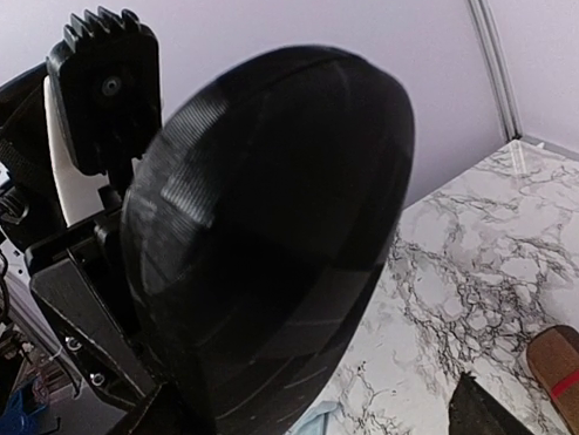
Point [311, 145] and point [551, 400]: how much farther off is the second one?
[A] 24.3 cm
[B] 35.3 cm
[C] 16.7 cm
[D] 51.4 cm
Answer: [A] 24.3 cm
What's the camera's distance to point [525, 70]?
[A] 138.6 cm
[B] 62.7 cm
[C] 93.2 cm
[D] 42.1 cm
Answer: [B] 62.7 cm
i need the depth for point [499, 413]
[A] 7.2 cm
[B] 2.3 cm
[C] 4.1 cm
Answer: [A] 7.2 cm
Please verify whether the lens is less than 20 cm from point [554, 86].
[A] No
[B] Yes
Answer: [A] No
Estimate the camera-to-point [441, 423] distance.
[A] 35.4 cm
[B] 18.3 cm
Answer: [A] 35.4 cm
